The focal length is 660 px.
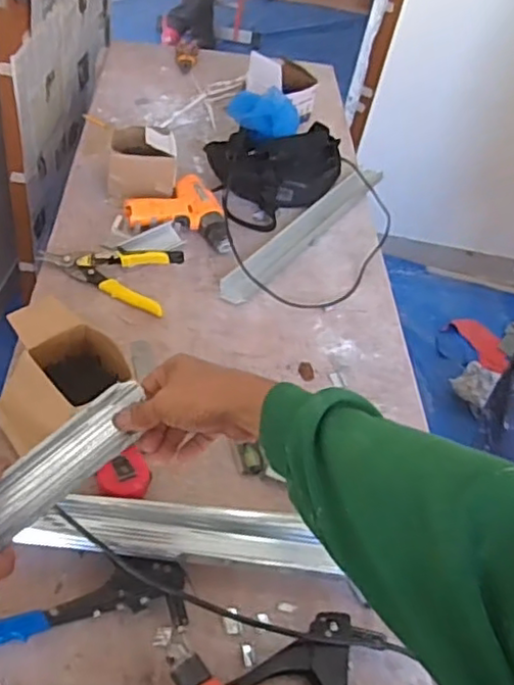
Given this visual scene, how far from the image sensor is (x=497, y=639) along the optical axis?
0.303m

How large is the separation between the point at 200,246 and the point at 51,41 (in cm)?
62.7

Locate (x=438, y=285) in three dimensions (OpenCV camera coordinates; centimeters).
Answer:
(61.3, -19.8, 229.9)

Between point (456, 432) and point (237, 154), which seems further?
point (456, 432)

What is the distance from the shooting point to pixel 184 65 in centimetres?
156.0

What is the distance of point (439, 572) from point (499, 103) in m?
1.991

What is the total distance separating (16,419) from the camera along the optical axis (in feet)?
2.689

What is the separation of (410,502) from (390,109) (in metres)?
2.044

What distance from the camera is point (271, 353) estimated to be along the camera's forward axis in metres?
1.001

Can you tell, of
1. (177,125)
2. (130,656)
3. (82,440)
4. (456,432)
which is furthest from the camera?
(456,432)

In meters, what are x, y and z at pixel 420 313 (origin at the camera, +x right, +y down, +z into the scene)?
(0.534, -0.097, 2.225)

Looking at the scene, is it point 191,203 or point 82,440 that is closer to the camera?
point 82,440

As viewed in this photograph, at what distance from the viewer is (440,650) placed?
32.2 centimetres

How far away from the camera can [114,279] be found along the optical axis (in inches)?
39.91

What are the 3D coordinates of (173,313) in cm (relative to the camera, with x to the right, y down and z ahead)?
(-13.3, -4.6, 102.0)

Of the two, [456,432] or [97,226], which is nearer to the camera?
[97,226]

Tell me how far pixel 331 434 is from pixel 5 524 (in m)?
0.298

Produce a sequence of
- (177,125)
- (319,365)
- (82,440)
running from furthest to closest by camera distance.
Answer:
(177,125)
(319,365)
(82,440)

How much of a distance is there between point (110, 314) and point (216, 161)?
42.3 centimetres

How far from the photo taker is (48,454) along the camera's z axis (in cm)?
56.9

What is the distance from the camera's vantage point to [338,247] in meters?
1.191

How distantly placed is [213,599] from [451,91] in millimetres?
1823

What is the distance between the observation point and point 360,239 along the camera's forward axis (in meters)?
1.217
